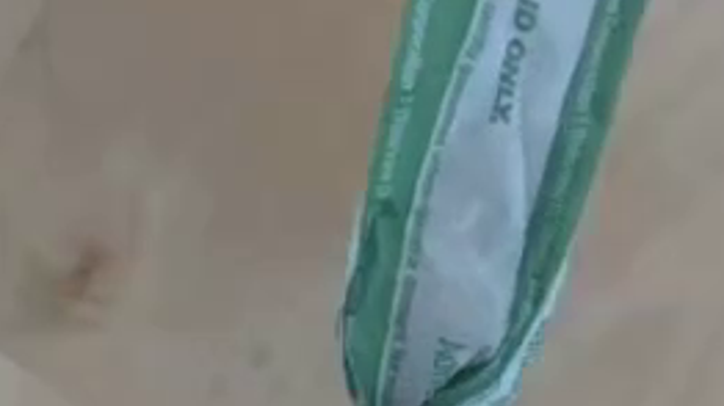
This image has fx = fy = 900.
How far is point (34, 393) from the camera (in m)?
0.15
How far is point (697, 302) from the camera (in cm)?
14.5
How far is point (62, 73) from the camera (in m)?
0.13
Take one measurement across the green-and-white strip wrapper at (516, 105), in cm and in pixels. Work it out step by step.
True span ≈ 2.7 cm
Opposite edges: (392, 74), (606, 129)
Span in pixels = √((606 - 392)² + (129 - 74)²) = 221 px
